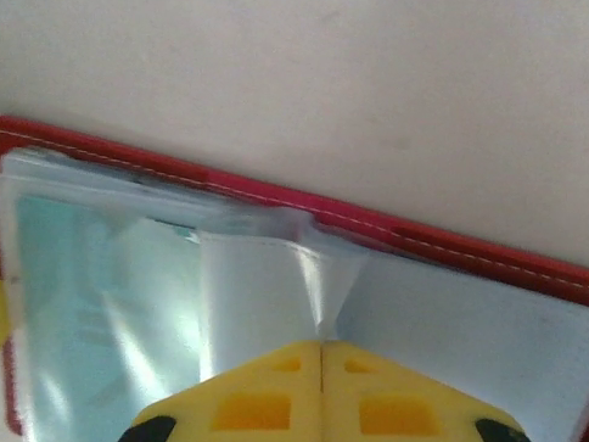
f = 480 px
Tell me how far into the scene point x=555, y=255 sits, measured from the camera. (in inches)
3.7 in
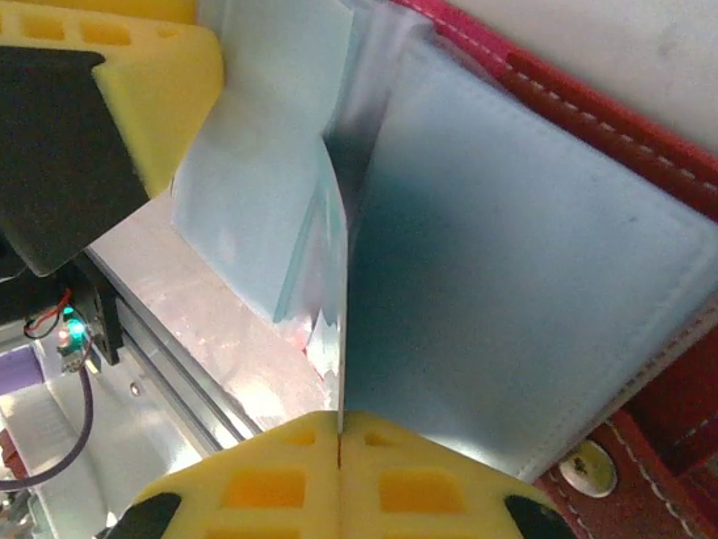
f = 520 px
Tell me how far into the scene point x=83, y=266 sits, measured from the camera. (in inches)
13.5 in
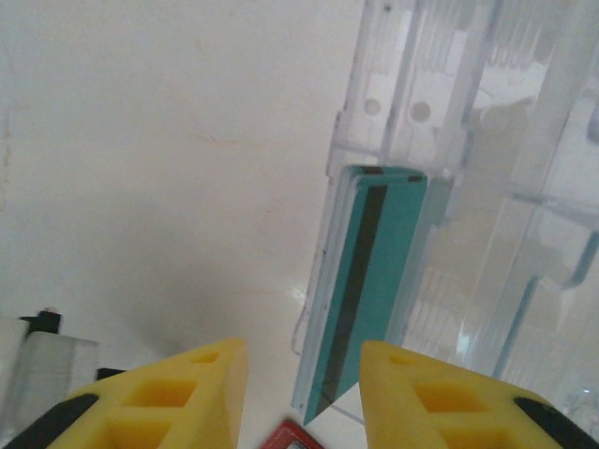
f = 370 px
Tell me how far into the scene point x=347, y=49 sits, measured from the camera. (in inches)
6.6 in
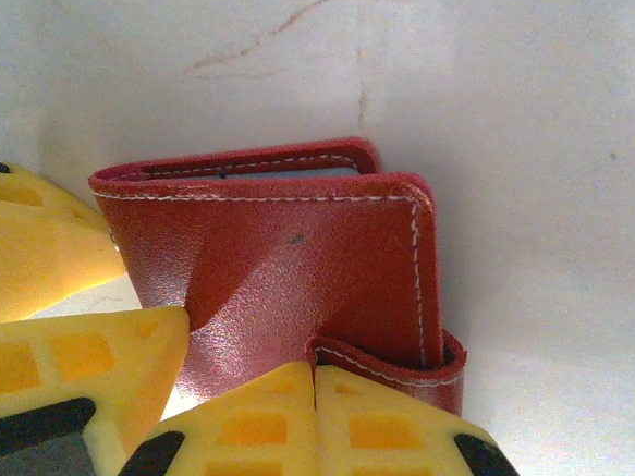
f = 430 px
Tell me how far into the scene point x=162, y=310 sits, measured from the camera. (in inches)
3.9 in
